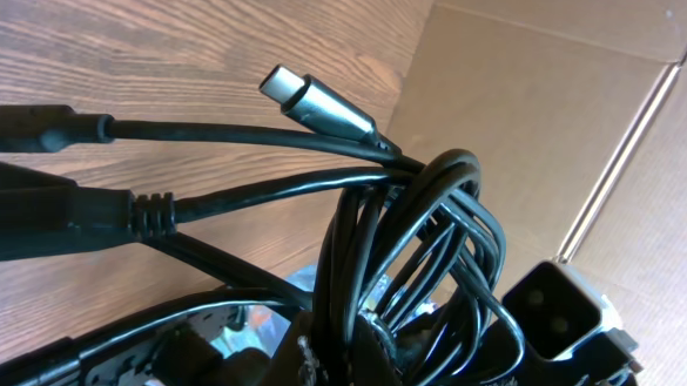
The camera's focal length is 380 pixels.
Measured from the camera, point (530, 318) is 21 centimetres away.
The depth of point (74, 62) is 26 centimetres.
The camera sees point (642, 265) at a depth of 70 centimetres.
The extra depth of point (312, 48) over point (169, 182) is 12 centimetres.
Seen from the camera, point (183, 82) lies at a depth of 34 centimetres.
